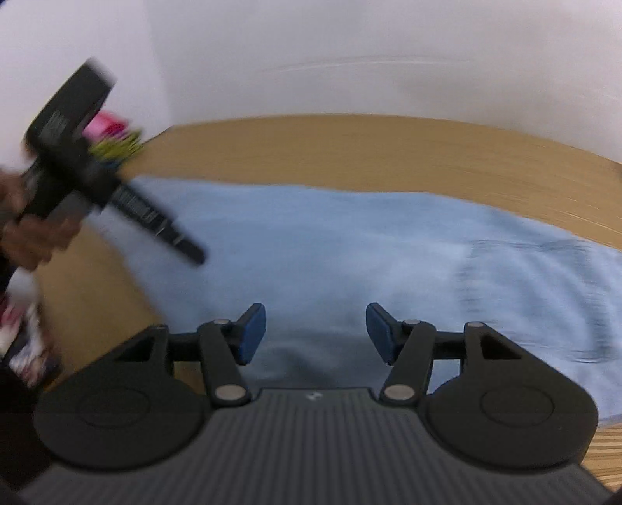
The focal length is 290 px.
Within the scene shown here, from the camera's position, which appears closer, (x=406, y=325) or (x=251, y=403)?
(x=251, y=403)

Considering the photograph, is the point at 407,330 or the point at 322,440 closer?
the point at 322,440

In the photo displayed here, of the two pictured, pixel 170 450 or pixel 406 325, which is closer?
pixel 170 450

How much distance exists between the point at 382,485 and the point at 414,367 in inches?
1.61

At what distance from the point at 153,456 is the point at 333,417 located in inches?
1.42

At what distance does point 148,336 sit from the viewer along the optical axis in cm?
8.5

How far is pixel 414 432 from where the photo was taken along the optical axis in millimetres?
45

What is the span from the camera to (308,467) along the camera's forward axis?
0.04 metres

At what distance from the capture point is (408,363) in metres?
0.07

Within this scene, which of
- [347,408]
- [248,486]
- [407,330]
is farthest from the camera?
[407,330]

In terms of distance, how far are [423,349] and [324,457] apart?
52 mm

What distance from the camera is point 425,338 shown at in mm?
88

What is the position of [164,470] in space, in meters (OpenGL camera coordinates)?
(-0.024, -0.036, -0.035)

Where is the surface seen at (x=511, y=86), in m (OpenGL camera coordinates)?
(0.447, 0.381, -0.409)

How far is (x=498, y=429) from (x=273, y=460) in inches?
1.77

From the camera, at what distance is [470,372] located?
61 mm

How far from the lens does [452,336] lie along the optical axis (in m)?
0.09

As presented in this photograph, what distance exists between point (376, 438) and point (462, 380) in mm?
30

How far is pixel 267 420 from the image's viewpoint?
5.1cm

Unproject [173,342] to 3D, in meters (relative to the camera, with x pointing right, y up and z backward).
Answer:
(-0.046, -0.029, -0.090)

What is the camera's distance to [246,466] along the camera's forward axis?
0.126 feet

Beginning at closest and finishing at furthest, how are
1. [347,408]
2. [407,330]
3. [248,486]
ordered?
[248,486] < [347,408] < [407,330]

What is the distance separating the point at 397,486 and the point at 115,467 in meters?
0.05
